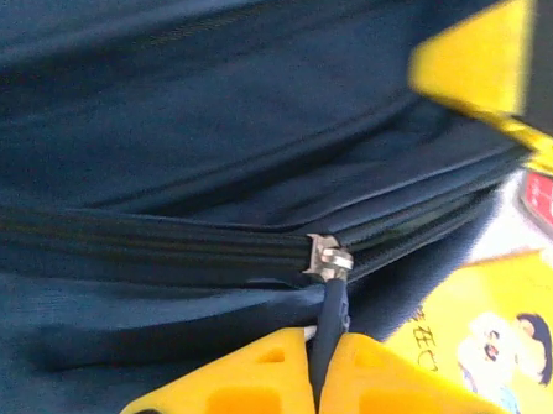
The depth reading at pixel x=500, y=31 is 13 cm.
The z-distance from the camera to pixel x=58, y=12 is 11 cm.
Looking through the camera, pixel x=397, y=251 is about 13 cm away.
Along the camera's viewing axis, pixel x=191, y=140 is 13 cm out.
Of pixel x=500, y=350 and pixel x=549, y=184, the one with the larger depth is pixel x=549, y=184.
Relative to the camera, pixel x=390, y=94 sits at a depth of 16 cm.
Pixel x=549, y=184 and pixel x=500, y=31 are 30 cm apart.
